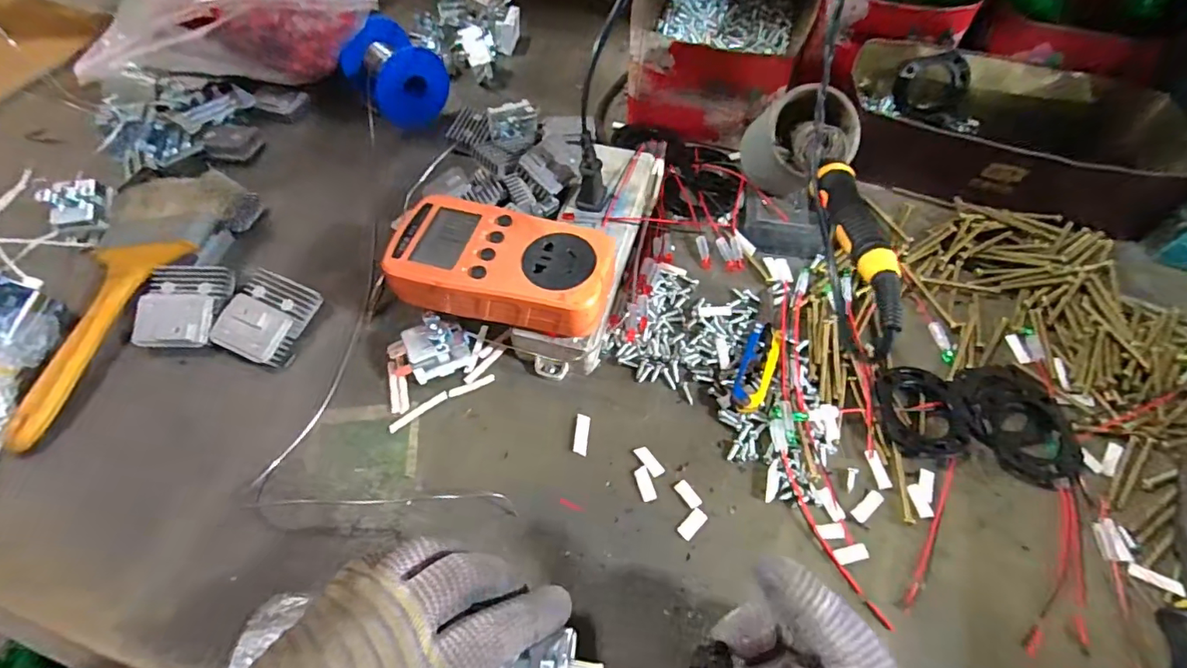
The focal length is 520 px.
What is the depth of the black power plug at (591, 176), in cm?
34.4
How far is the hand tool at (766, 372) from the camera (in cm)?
32.7
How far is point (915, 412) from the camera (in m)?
0.309
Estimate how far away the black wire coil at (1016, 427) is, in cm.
31.5
